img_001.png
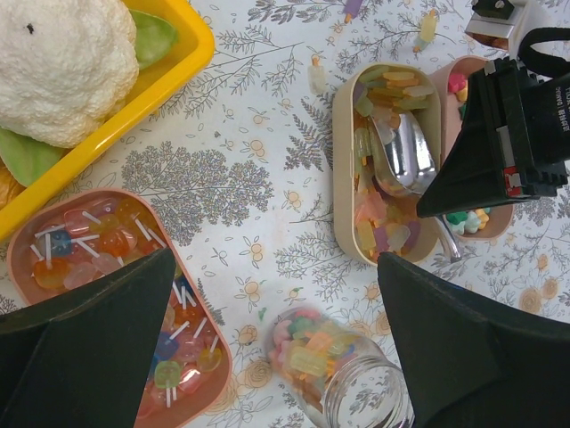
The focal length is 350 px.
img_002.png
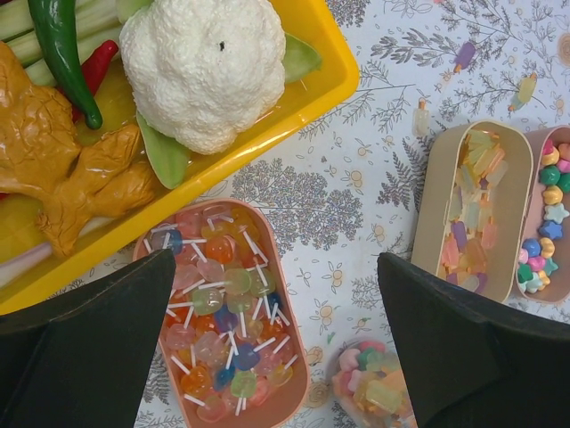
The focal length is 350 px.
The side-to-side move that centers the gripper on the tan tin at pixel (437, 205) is 6 inches right.
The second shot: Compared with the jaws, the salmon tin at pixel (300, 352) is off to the right.
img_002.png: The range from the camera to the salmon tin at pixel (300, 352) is 11 inches.
